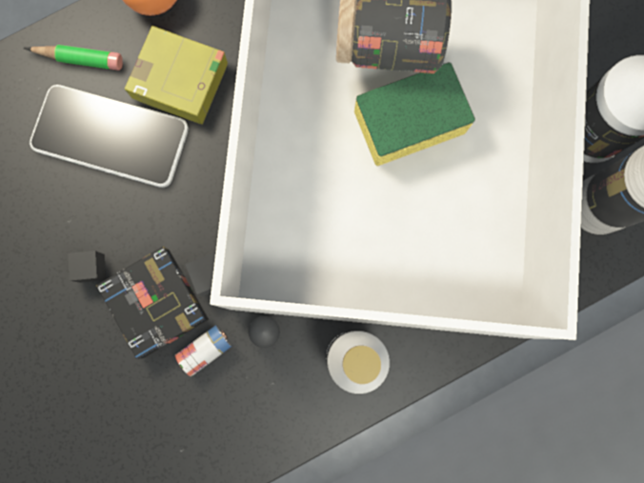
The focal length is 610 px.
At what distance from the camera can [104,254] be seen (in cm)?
63.1

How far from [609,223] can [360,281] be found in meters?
0.243

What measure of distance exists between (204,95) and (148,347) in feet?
0.855

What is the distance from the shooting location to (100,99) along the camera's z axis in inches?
25.51

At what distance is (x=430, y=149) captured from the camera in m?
0.647

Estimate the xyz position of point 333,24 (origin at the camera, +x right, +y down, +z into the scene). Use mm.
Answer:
(13, -235, 667)

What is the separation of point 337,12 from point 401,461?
1018mm

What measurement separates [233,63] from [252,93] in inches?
3.54

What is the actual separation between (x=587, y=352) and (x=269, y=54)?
1.129 metres

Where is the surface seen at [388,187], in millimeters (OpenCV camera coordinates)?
(69, -56, 641)

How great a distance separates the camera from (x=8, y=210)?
638 millimetres

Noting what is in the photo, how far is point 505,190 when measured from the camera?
0.641 meters

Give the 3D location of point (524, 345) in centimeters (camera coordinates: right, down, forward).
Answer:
(50.5, 26.0, 154.5)

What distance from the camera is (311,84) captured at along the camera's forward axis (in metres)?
0.657

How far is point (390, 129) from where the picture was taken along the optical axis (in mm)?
608

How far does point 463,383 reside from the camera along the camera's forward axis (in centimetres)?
153.0

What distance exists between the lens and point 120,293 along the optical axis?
59.8 centimetres

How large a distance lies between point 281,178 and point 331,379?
0.698 feet
